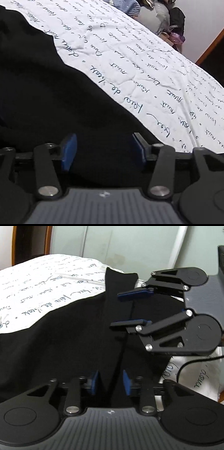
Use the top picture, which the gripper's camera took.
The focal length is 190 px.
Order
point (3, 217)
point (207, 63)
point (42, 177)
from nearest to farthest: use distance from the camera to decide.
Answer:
point (3, 217) < point (42, 177) < point (207, 63)

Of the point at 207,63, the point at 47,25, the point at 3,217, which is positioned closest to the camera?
the point at 3,217

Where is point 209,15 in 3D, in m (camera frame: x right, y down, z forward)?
(1.317, -1.248, 2.037)

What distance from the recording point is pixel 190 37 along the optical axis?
2.315 metres

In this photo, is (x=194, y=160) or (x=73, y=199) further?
(x=194, y=160)

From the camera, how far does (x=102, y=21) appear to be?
1.774 ft

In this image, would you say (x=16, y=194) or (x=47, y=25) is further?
(x=47, y=25)

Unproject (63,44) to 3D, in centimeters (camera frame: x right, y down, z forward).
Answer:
(-9.3, -12.9, 34.1)

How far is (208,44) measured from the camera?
2.238m

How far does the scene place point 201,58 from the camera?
2.375 meters

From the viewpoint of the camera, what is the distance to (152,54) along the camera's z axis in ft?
1.814

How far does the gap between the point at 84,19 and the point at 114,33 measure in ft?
0.319

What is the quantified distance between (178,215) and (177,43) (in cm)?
249.8

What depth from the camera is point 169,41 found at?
2211mm

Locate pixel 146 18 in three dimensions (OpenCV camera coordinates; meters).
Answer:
(0.413, -1.094, 2.022)

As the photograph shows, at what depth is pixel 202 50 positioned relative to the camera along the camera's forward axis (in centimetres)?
231.9

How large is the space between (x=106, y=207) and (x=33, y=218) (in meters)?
0.023

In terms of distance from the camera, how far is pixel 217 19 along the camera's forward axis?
202.2cm

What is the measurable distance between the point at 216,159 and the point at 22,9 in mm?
448

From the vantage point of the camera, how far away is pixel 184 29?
2263 millimetres

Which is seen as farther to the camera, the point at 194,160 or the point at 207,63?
the point at 207,63
